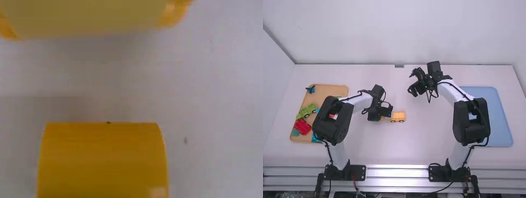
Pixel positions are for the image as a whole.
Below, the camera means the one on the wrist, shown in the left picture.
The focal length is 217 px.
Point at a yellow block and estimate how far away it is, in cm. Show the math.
Position in the image: (103, 175)
Opposite edges: (37, 184), (168, 184)
Span in the image = 168 - 37 = 131 px
Real span ≈ 3.6 cm
Distance = focal length · real span / span in the image = 217 · 3.6 / 131 = 6.0 cm
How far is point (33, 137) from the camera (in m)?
0.090
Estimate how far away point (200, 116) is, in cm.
8.7
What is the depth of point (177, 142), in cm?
9.1
